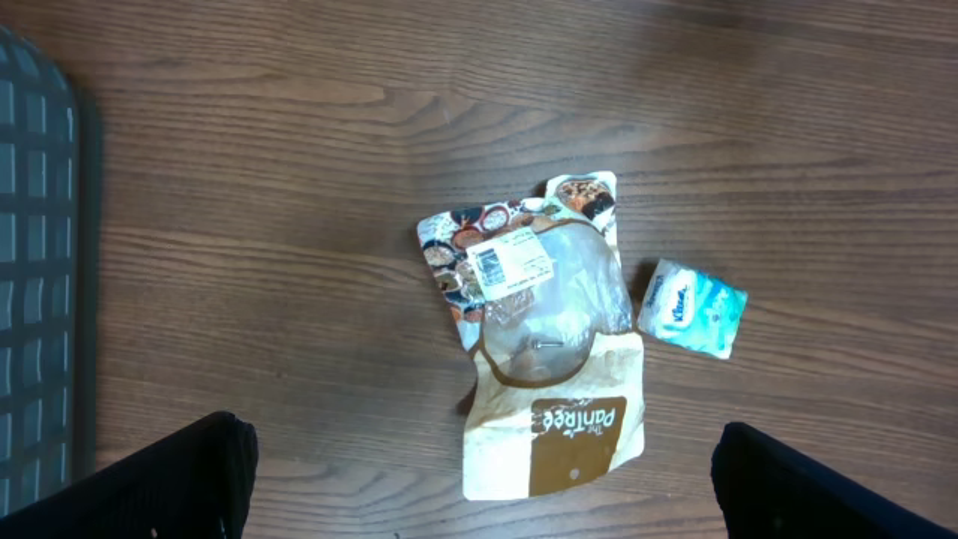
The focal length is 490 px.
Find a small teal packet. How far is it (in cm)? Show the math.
Pixel: (693, 307)
Endpoints: (680, 344), (705, 274)
Span in the image = √((705 - 680)² + (344 - 274)²) = 74 px
Physical span ≈ 5.3 cm
Depth = focal length · physical span / span in the image = 490 · 5.3 / 74 = 35.1 cm
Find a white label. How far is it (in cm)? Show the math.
Pixel: (511, 261)
Endpoints: (477, 275), (543, 250)
Span in the image = √((543 - 477)² + (275 - 250)²) = 71 px
Physical span ≈ 4.7 cm
Depth = focal length · physical span / span in the image = 490 · 4.7 / 71 = 32.4 cm
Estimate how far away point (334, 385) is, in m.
0.366
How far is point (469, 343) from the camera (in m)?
0.342
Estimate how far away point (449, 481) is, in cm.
37.4
